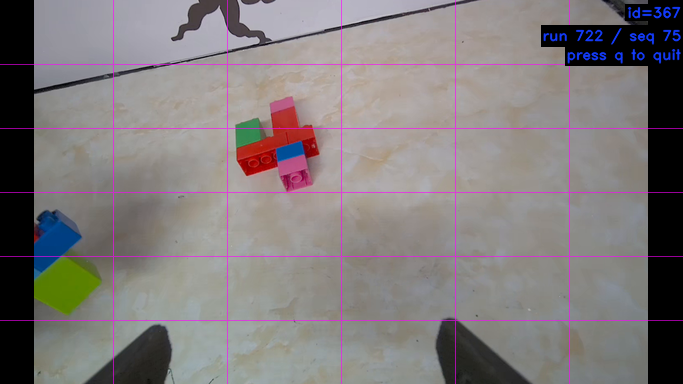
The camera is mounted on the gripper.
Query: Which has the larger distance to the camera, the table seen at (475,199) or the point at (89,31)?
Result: the point at (89,31)
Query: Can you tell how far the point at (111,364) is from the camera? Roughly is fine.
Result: 7 cm
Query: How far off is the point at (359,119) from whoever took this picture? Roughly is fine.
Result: 37 cm
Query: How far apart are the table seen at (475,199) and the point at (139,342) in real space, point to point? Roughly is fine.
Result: 29 cm
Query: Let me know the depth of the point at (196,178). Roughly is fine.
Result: 35 cm
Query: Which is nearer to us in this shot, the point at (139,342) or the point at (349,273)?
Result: the point at (139,342)
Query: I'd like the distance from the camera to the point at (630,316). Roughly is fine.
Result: 24 cm
